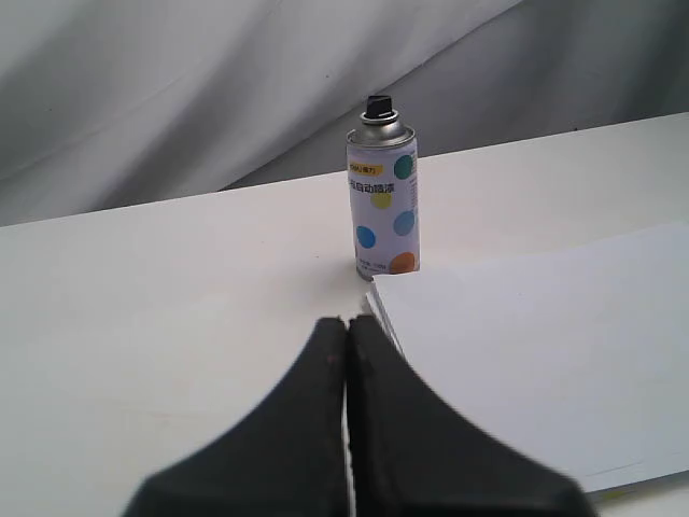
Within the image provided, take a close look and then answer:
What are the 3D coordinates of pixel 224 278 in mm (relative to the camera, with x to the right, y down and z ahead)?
(-115, 43, 516)

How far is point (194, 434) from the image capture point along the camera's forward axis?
350mm

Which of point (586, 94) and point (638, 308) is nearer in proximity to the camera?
point (638, 308)

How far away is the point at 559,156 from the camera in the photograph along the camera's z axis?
694 mm

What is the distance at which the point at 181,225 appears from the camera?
2.056 ft

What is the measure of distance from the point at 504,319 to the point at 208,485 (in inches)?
15.07

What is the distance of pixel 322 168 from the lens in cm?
102.1

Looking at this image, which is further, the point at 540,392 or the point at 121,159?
the point at 121,159

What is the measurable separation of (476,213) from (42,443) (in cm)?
44.3

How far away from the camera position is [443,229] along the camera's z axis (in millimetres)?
555

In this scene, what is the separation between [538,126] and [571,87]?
0.094 meters

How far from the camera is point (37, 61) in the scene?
0.814 metres

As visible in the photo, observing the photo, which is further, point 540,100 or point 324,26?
point 540,100

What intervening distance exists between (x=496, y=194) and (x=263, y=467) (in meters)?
0.587

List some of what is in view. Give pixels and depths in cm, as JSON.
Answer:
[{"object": "spray can", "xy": [384, 200], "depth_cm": 43.5}, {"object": "paper", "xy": [538, 345], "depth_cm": 38.5}]

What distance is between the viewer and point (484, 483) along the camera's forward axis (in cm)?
6.1

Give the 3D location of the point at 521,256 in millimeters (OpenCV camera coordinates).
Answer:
(164, 20, 488)

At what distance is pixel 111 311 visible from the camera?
0.485 metres
